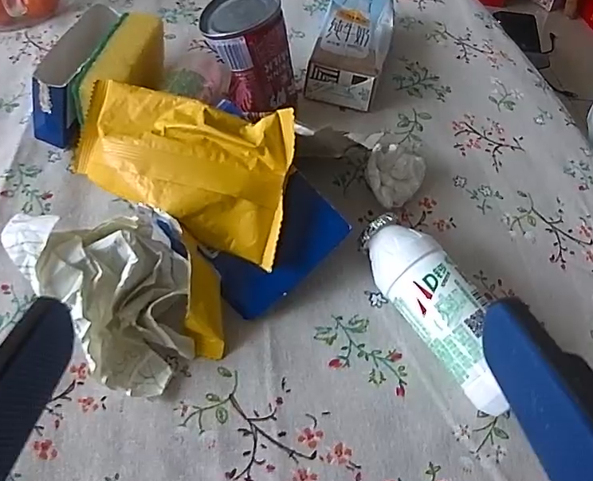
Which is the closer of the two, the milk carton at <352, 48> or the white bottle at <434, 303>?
The milk carton at <352, 48> and the white bottle at <434, 303> differ in depth, and the closer of them is the white bottle.
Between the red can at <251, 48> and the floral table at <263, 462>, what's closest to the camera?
Comparing how far the red can at <251, 48> and the floral table at <263, 462> are from the camera, the nearer is the floral table.
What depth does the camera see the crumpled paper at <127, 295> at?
The estimated depth of the crumpled paper at <127, 295> from the camera is 213mm.
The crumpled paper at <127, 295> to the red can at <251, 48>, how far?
Taking depth into account, the crumpled paper at <127, 295> and the red can at <251, 48> are 148mm apart.
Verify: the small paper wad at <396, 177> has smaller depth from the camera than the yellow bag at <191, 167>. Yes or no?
No.
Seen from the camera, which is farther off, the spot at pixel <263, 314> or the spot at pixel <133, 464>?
Of the spot at pixel <263, 314> and the spot at pixel <133, 464>, the one with the larger depth is the spot at pixel <263, 314>.
